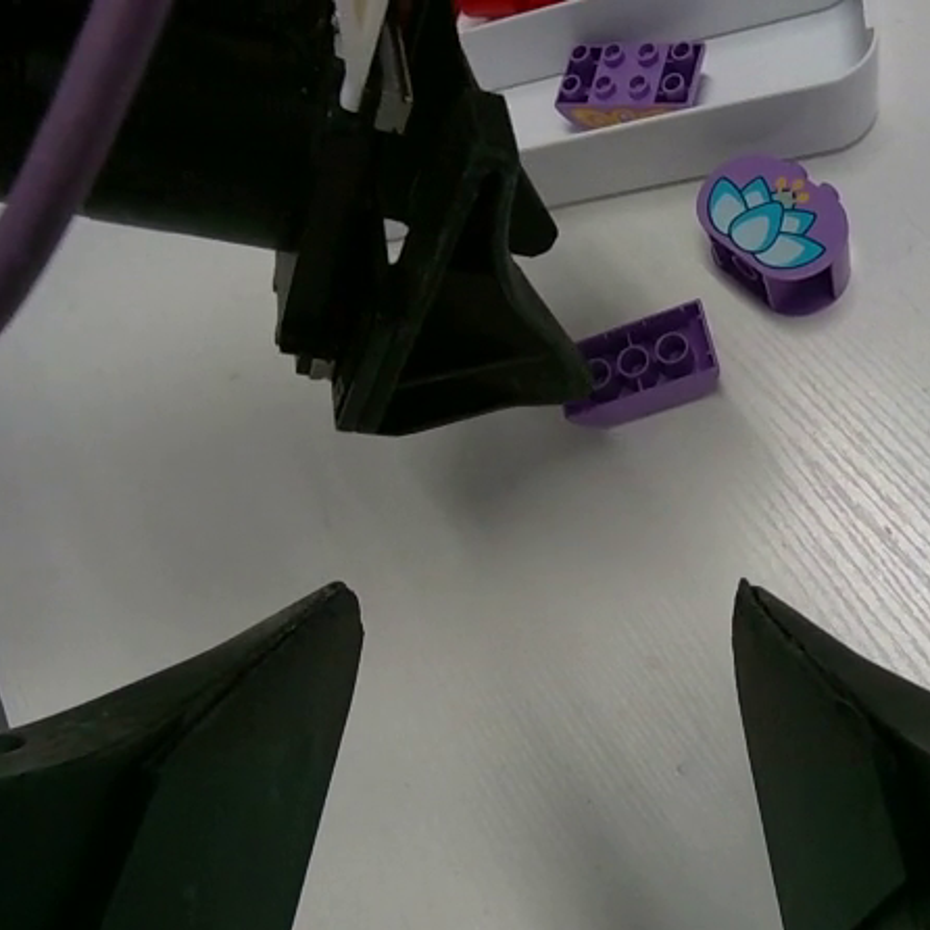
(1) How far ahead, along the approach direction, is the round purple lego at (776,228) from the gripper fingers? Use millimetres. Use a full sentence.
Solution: Moving straight along its axis, the tool tip reaches the level of the round purple lego at (776,228) after 195 mm.
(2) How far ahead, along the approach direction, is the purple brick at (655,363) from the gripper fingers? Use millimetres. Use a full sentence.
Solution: Moving straight along its axis, the tool tip reaches the level of the purple brick at (655,363) after 171 mm.
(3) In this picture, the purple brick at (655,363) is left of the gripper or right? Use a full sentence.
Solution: In this image, the purple brick at (655,363) sits on the gripper's right.
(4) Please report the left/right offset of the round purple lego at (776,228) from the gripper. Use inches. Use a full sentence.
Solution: The lateral move that lines the hand up with the round purple lego at (776,228) is 3.1 in to the right.
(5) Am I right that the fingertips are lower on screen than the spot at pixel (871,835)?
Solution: No.
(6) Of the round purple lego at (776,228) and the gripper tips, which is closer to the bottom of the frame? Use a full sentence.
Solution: The gripper tips are nearer the bottom of the frame than the round purple lego at (776,228).
